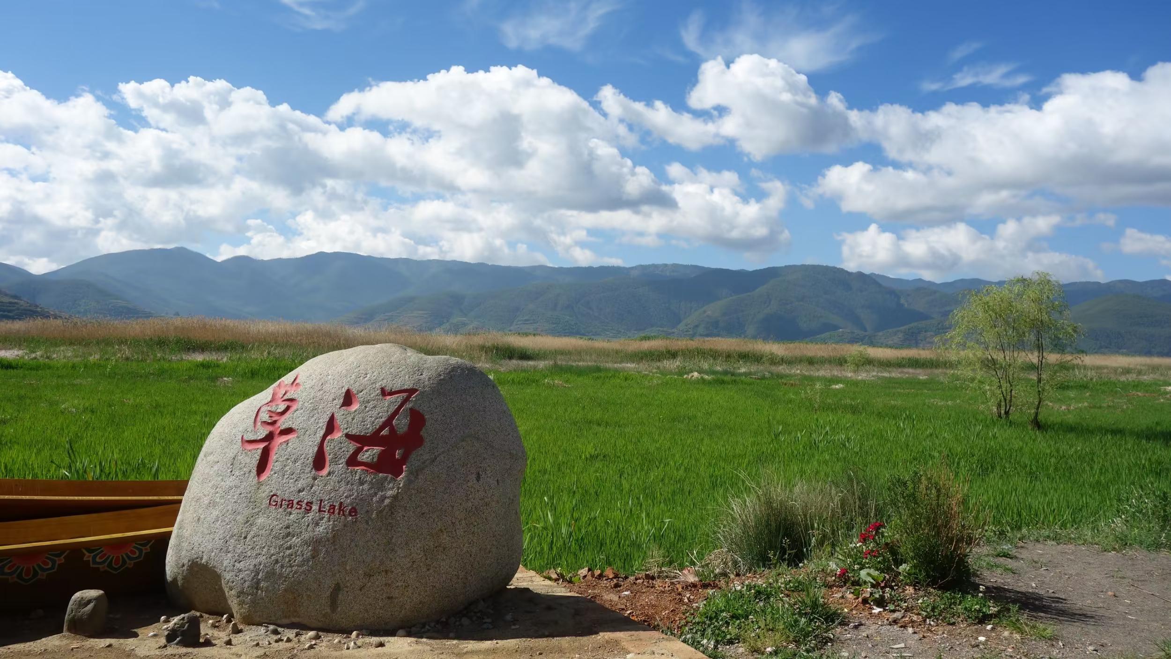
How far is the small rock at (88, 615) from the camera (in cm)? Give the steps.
Edges: (86, 589), (86, 636)
Actual span ≈ 27.4 cm
Apparent span = 636 − 589 = 47 px
Focal length ≈ 690 px
Distance from the camera = focal length × actual span / apparent span = 690 × 27.4 / 47 = 402.3 cm
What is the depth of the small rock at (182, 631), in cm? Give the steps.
Edges: (164, 629), (200, 629)
Actual span ≈ 20.9 cm
Apparent span = 200 − 164 = 36 px
Distance from the camera = focal length × actual span / apparent span = 690 × 20.9 / 36 = 400.6 cm
